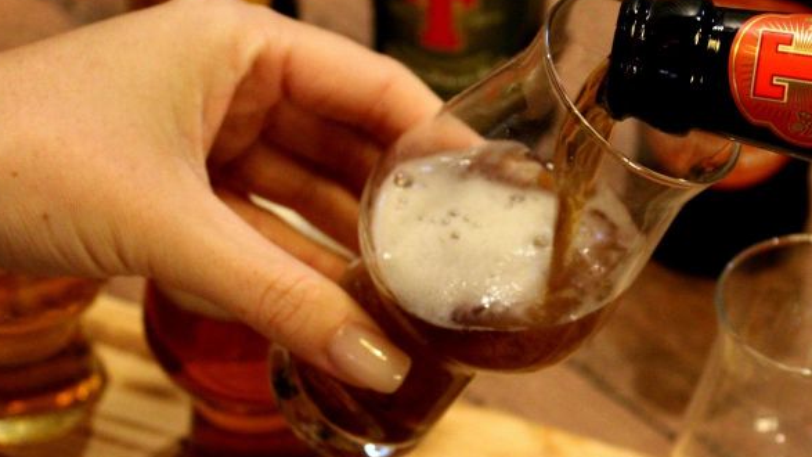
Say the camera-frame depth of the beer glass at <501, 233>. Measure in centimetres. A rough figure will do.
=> 48 centimetres.
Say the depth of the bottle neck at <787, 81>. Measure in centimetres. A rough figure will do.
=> 45 centimetres.
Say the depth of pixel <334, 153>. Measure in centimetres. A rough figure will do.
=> 57 centimetres.
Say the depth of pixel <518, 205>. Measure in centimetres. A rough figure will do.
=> 48 centimetres.
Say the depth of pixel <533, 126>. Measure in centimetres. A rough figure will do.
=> 47 centimetres.
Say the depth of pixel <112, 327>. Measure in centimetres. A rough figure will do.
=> 60 centimetres.
